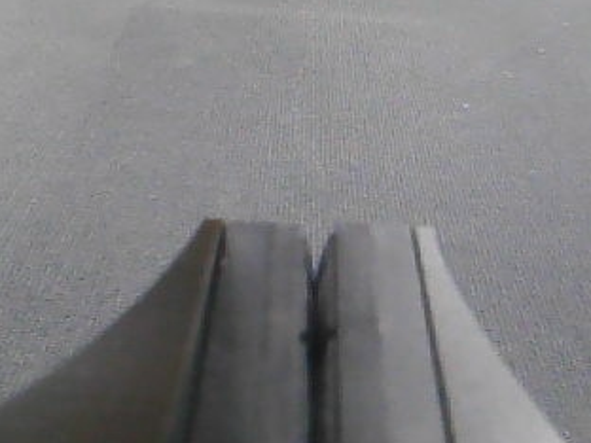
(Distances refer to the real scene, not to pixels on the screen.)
**Question:** How far is the point at [542, 258] from the point at [313, 231]? A rough figure will do. Tell me briefly.
**Answer:** Looks like 9 cm.

**Question:** How far is the point at [171, 230] from the point at [590, 171]? A rough figure will do. Tell me briefly.
**Answer:** Looks like 21 cm.

**Question:** How far is the point at [514, 233] from the point at [254, 326]? A rough figure will do. Tell me briefly.
**Answer:** Looks like 33 cm.

